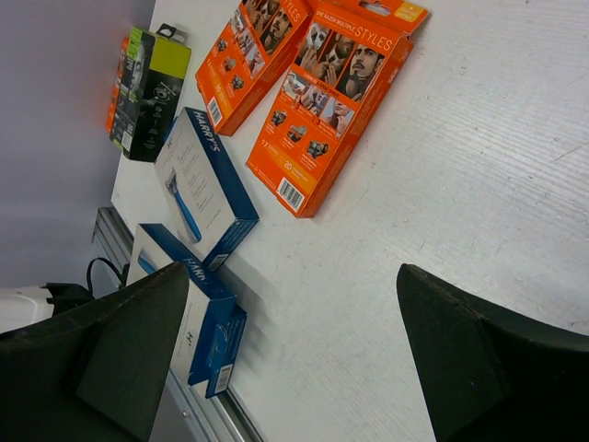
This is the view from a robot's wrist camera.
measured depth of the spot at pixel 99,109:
0.683 meters
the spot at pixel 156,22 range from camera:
0.610 meters
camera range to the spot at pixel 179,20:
0.556 meters
